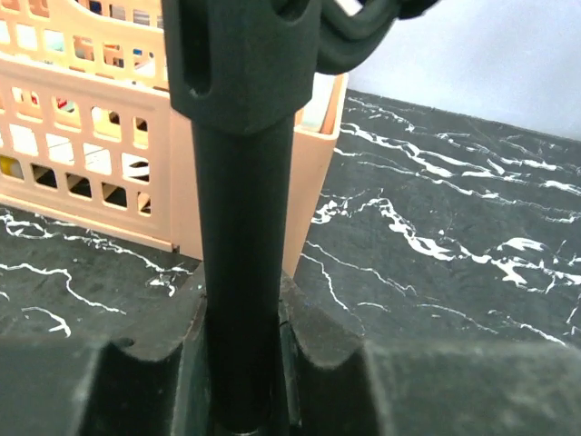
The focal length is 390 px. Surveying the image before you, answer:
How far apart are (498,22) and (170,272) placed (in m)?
0.42

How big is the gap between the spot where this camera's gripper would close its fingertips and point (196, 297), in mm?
47

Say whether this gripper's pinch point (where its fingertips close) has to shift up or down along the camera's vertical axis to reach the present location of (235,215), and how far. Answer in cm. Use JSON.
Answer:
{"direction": "up", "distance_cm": 2.0}

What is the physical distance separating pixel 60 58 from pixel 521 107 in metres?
0.47

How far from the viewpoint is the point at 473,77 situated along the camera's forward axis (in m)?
0.46

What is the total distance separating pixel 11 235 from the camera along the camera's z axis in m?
0.20

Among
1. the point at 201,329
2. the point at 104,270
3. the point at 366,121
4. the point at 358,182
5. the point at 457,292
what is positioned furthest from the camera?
the point at 366,121

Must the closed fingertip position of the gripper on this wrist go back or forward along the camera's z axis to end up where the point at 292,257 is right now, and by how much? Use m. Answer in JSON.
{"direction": "forward", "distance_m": 0.057}

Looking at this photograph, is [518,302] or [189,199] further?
[518,302]

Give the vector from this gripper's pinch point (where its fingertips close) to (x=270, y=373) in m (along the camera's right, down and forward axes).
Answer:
(0.013, 0.022, -0.046)

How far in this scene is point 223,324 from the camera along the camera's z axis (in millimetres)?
90

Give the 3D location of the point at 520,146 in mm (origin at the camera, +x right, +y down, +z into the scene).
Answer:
(229, -71, 416)

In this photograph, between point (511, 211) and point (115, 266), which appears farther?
point (511, 211)

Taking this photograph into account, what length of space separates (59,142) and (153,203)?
5.9cm

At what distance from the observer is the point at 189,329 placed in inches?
3.35

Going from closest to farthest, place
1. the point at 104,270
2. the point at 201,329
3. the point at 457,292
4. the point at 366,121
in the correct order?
1. the point at 201,329
2. the point at 104,270
3. the point at 457,292
4. the point at 366,121

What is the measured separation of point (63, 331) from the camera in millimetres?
163

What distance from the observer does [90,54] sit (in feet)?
0.81

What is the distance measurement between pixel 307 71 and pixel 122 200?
0.18m

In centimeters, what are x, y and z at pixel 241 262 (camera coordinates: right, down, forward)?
(-1.0, 0.9, 8.0)

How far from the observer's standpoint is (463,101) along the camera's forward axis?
1.547ft

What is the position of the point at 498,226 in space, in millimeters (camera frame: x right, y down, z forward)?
(148, 6, 295)

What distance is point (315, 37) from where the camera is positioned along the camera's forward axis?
6.3cm

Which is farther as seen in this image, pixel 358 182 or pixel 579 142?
pixel 579 142

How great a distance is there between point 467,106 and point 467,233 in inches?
9.89

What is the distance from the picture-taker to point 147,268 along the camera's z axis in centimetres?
20.0

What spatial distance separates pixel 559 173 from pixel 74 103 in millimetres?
405
